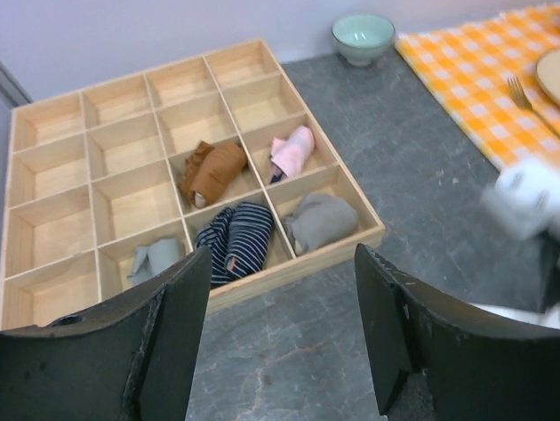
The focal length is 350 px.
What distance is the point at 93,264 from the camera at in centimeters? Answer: ~45.0 cm
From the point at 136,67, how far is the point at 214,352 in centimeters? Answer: ~52.4 cm
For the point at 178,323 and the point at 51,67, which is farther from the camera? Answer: the point at 51,67
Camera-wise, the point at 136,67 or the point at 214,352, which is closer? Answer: the point at 214,352
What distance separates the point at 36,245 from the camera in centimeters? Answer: ~48.7 cm
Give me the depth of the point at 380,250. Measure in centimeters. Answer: ~44.7 cm
